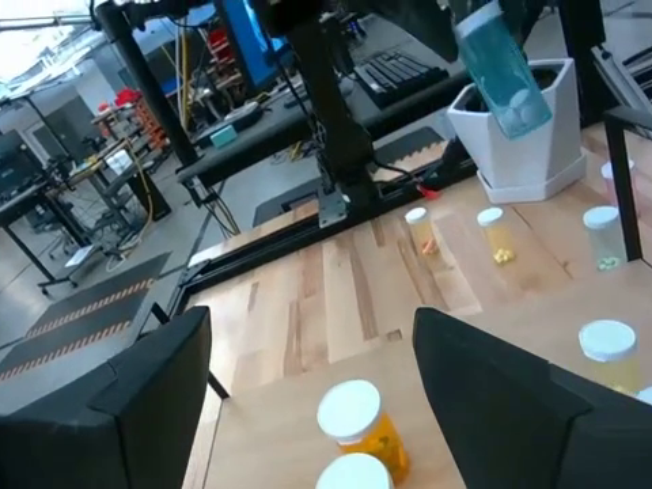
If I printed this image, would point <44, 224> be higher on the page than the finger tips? Yes.
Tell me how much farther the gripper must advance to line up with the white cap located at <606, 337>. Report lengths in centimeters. Still 12.1 centimeters.
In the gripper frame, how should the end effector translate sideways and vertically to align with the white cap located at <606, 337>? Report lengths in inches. It's 7.1 inches right and 3.1 inches down in the gripper's frame.
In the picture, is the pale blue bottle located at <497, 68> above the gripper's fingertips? Yes.
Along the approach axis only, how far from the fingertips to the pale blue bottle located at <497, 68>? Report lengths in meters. 0.128 meters more.
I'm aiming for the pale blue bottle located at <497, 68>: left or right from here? The pale blue bottle located at <497, 68>? right.
